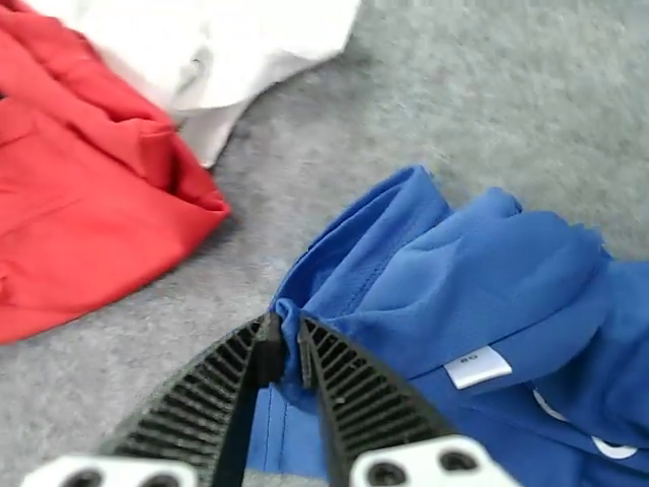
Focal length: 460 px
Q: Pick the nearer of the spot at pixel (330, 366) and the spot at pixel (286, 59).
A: Looks like the spot at pixel (330, 366).
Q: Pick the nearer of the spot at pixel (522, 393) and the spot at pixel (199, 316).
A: Looks like the spot at pixel (522, 393).
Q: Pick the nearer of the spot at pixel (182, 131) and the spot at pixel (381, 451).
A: Looks like the spot at pixel (381, 451).
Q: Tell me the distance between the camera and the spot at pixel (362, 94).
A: Close to 22.6 cm.
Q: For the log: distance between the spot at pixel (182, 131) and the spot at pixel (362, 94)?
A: The distance is about 9.0 cm.
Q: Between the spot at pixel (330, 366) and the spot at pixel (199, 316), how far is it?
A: 13.1 cm
